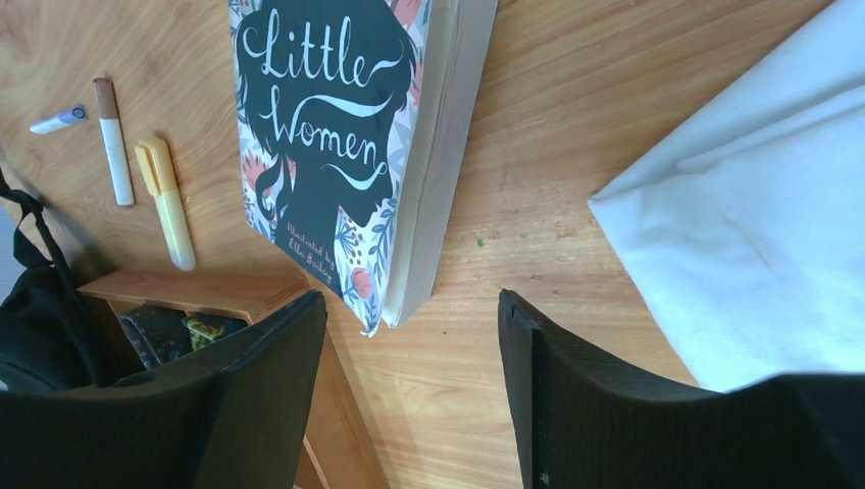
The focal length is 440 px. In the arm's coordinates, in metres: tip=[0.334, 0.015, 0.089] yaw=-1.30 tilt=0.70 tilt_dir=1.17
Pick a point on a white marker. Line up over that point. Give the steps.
White marker: pixel (109, 117)
Going straight down, the gripper lands at: (500, 228)
Offset right in the image ≈ -0.339 m
Offset up in the image ≈ 0.018 m
Image right, in the arm's axes = (cos(yaw), sin(yaw)) = (cos(-1.30), sin(-1.30)) = (0.267, -0.964)
Image up, in the arm's axes = (-sin(yaw), cos(yaw)) = (0.964, 0.267)
Move = offset right * image right + offset up * image up = -0.339 * (0.267, -0.964) + 0.018 * (0.964, 0.267) = (-0.073, 0.332) m
New position = tip + move = (0.334, 0.015) + (-0.073, 0.332) = (0.261, 0.347) m
Length of the move = sqrt((-0.073)^2 + 0.332^2) = 0.340 m
Already lined up (within 0.02 m)? 0.340 >= 0.02, so no
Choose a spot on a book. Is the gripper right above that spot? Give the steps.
Book: pixel (352, 143)
Going straight down, the gripper lands at: (500, 228)
Offset right in the image ≈ -0.053 m
Offset up in the image ≈ 0.040 m
Image right, in the arm's axes = (cos(yaw), sin(yaw)) = (cos(-1.30), sin(-1.30)) = (0.267, -0.964)
Image up, in the arm's axes = (-sin(yaw), cos(yaw)) = (0.964, 0.267)
Move = offset right * image right + offset up * image up = -0.053 * (0.267, -0.964) + 0.040 * (0.964, 0.267) = (0.024, 0.062) m
New position = tip + move = (0.334, 0.015) + (0.024, 0.062) = (0.358, 0.077) m
Length of the move = sqrt(0.024^2 + 0.062^2) = 0.066 m
Lined up (within 0.02 m)? 0.066 >= 0.02, so no
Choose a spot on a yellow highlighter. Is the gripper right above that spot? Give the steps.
Yellow highlighter: pixel (151, 150)
Going straight down, the gripper lands at: (500, 228)
Offset right in the image ≈ -0.276 m
Offset up in the image ≈ 0.002 m
Image right, in the arm's axes = (cos(yaw), sin(yaw)) = (cos(-1.30), sin(-1.30)) = (0.267, -0.964)
Image up, in the arm's axes = (-sin(yaw), cos(yaw)) = (0.964, 0.267)
Move = offset right * image right + offset up * image up = -0.276 * (0.267, -0.964) + 0.002 * (0.964, 0.267) = (-0.072, 0.267) m
New position = tip + move = (0.334, 0.015) + (-0.072, 0.267) = (0.262, 0.282) m
Length of the move = sqrt((-0.072)^2 + 0.267^2) = 0.277 m
Lined up (within 0.02 m)? 0.277 >= 0.02, so no
